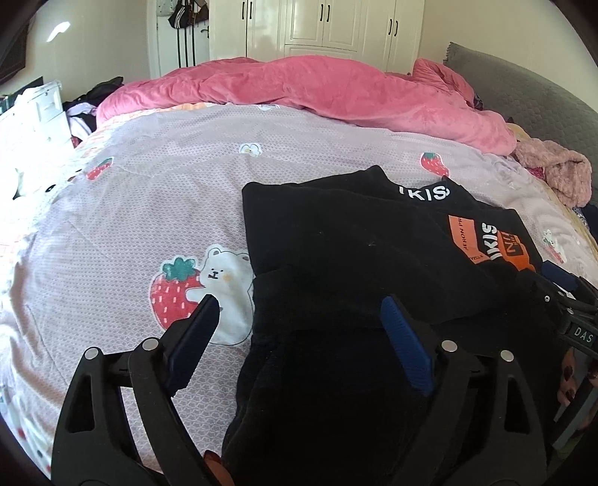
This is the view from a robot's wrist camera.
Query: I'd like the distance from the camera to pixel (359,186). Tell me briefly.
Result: About 24.9 cm from the camera.
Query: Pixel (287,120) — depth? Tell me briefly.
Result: 39.7 cm.
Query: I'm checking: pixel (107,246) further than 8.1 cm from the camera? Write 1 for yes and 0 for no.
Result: 1
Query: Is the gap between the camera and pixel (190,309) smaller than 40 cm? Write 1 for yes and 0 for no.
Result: 1
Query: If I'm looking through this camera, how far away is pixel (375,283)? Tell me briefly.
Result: Maybe 15.9 cm.
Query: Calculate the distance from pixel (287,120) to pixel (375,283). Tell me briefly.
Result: That's roughly 35.7 cm.
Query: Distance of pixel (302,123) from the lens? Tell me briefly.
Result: Maybe 39.4 cm.
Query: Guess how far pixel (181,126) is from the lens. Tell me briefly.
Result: The camera is 36.3 cm from pixel (181,126).
